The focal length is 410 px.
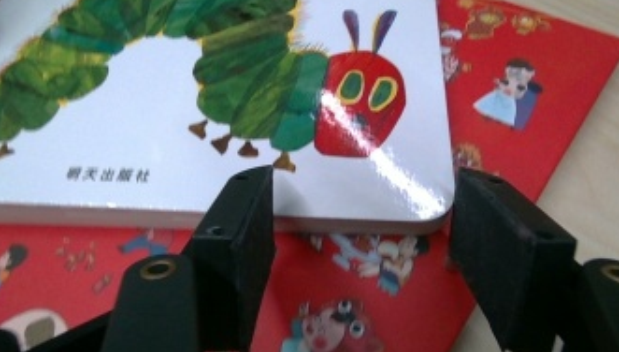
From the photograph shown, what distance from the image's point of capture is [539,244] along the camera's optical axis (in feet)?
0.20

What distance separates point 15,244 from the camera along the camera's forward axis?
0.13 m

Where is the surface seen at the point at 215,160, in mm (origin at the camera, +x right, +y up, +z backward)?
(-24, 4, -106)

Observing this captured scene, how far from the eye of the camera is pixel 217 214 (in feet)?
0.24

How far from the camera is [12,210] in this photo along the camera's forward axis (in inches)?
4.86

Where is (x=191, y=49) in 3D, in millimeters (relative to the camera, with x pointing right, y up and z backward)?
(-41, 44, -142)

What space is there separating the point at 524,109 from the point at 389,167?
5.3 cm

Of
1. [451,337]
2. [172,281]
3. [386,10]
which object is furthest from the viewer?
[386,10]

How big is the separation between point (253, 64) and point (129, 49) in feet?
0.14

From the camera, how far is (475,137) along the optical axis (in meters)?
0.12

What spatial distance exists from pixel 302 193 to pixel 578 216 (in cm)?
8.4

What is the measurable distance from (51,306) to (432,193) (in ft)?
0.35

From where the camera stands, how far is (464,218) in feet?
0.28

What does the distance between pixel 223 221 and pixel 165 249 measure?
0.05m

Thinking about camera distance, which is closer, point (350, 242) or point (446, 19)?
point (350, 242)

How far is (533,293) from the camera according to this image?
65 millimetres

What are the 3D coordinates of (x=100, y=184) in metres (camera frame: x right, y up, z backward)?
(-0.061, -0.002, -0.120)

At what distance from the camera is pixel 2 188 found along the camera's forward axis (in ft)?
0.40

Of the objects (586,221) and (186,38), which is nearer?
(586,221)

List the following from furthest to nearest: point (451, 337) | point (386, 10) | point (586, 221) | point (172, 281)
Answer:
1. point (386, 10)
2. point (586, 221)
3. point (451, 337)
4. point (172, 281)

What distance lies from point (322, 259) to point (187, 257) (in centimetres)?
5.0

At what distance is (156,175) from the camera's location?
11.9cm

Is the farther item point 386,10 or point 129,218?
point 386,10
